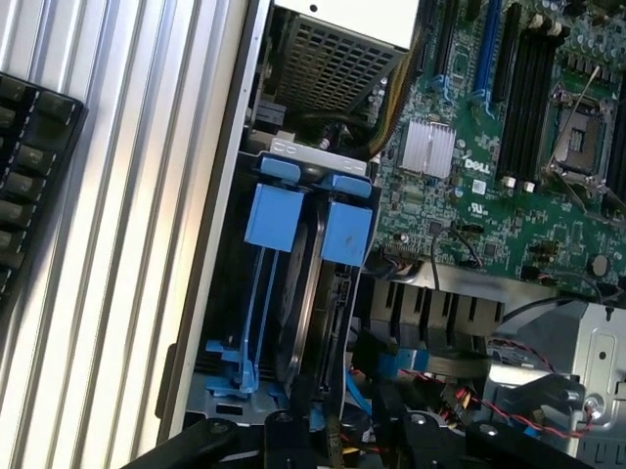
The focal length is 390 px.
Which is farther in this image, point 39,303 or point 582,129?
point 582,129

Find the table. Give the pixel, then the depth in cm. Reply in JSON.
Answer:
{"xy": [147, 196], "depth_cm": 30.1}

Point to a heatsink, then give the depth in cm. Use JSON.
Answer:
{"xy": [426, 147], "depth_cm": 31.8}

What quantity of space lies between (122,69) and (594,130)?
1.391 ft

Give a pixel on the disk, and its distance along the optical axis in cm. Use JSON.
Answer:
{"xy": [331, 312], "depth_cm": 17.4}

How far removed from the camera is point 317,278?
173 millimetres

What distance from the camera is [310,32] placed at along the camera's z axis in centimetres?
16.7

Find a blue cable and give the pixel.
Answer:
[390,363]

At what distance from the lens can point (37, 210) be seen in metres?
0.26

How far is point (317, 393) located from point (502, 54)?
334 mm

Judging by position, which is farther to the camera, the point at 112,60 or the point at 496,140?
the point at 496,140

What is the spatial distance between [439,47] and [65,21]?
297mm

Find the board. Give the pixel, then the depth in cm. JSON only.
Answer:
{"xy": [488, 196], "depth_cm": 34.1}

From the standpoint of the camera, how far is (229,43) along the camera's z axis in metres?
0.31

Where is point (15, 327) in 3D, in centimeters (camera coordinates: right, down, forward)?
(-21.8, 6.5, 27.9)

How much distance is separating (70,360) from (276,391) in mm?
194

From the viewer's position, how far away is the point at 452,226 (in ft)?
1.09

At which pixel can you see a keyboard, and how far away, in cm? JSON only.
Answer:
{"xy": [28, 186], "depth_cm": 24.8}

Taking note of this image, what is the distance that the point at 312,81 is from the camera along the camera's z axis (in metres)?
0.21

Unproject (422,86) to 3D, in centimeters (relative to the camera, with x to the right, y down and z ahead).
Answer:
(9.3, -13.0, 32.5)

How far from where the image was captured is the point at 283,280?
0.663 ft

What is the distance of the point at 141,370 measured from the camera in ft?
1.00

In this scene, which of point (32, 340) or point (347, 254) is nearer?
point (347, 254)
